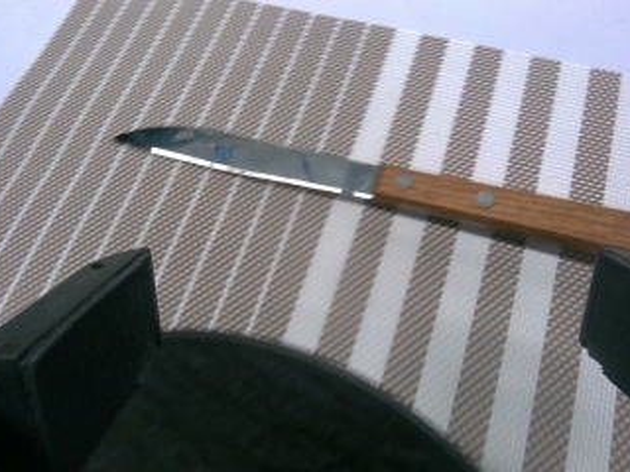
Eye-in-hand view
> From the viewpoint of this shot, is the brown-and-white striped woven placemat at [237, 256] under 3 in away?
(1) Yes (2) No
2
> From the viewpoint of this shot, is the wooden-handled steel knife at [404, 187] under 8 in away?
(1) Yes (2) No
1
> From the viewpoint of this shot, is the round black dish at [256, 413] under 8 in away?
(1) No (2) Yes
2
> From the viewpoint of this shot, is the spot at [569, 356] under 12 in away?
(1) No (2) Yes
2
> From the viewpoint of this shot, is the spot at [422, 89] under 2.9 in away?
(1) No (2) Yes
1
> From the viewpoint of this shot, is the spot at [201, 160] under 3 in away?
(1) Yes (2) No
2
